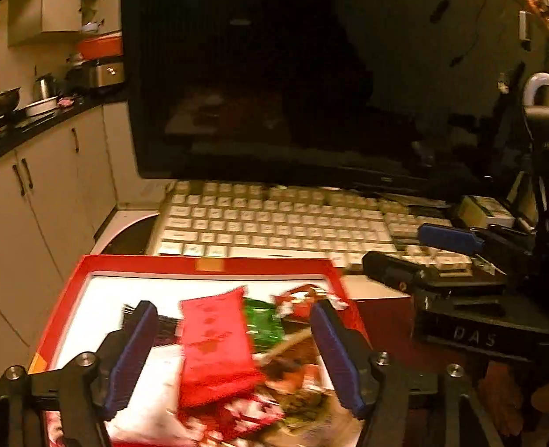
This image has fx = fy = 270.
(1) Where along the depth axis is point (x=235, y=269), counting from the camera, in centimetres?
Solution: 26.6cm
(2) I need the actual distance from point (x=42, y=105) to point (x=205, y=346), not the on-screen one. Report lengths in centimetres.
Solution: 155.3cm
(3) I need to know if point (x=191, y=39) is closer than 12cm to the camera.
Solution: no
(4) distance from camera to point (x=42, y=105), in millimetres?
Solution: 930mm
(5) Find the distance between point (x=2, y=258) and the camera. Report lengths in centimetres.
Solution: 54.9cm
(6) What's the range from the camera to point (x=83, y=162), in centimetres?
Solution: 110.3cm
